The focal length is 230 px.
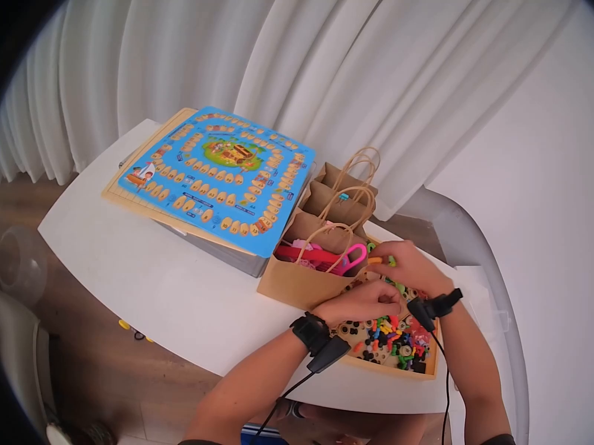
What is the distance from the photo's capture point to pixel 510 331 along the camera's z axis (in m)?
0.897

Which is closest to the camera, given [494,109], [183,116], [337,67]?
[183,116]

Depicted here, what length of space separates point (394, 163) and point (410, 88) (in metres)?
0.339

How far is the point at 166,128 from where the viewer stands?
383 mm

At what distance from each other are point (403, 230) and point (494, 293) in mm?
866

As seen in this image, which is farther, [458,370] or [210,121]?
[210,121]

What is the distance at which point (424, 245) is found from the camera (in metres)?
1.515

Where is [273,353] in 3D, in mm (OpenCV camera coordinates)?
(-38, 181, 282)

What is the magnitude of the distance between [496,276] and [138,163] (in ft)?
6.194

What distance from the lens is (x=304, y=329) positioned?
0.987 feet

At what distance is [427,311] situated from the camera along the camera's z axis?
13.12 inches

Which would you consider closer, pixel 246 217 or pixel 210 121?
pixel 246 217

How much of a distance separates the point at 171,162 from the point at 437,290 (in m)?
0.499

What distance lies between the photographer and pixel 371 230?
0.622m

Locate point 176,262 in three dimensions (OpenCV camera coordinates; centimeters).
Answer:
(-23.1, 7.1, 38.6)

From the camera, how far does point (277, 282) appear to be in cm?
31.8

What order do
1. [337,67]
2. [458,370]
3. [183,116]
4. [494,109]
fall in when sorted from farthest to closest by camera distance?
[494,109] → [337,67] → [183,116] → [458,370]

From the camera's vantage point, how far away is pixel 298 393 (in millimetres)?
319

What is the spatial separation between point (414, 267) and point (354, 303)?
12.9 cm

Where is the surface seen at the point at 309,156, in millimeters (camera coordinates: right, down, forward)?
(24, -137, 461)

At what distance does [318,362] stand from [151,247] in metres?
0.373

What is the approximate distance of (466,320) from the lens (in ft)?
0.868
